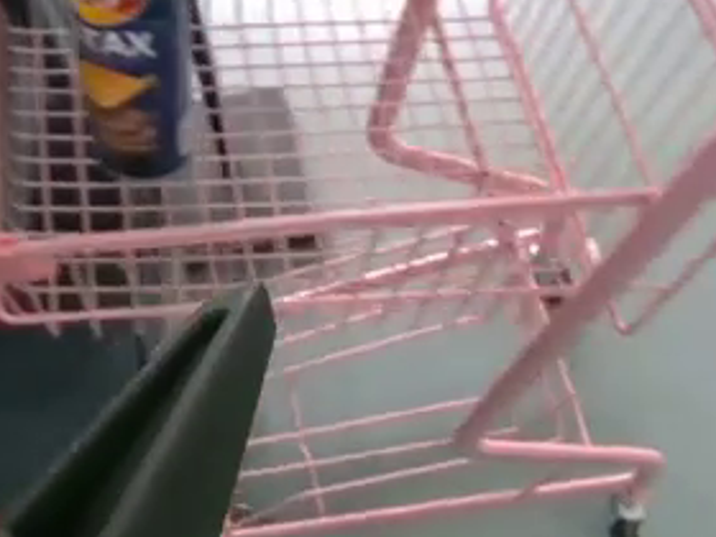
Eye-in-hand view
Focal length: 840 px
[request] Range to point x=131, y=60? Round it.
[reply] Looks like 54 cm.
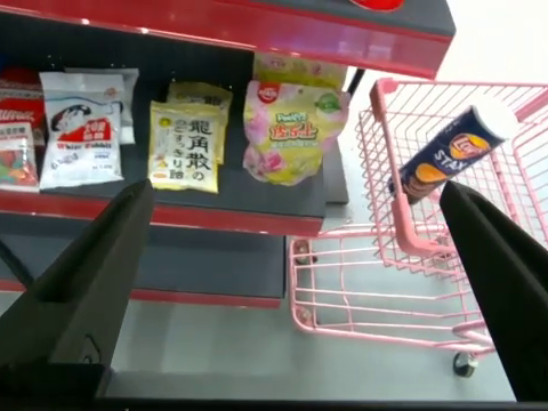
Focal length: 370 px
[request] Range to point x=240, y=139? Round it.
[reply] Looks like 75 cm.
